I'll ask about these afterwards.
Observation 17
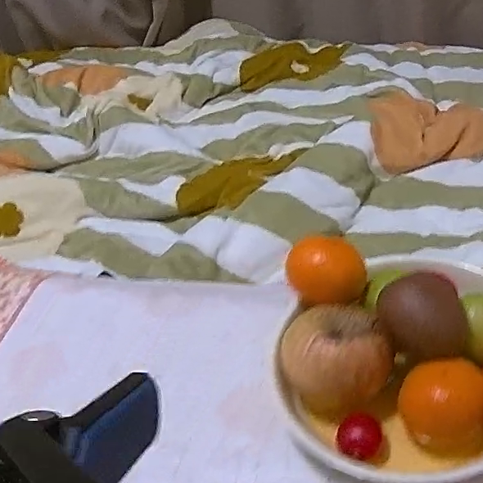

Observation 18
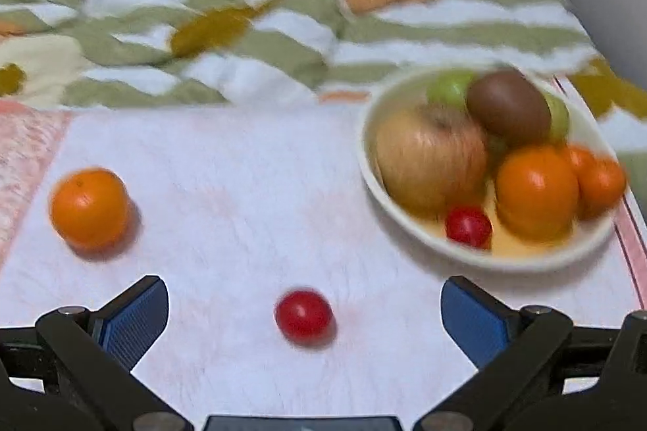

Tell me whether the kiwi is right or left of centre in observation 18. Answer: right
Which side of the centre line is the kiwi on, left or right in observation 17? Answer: right
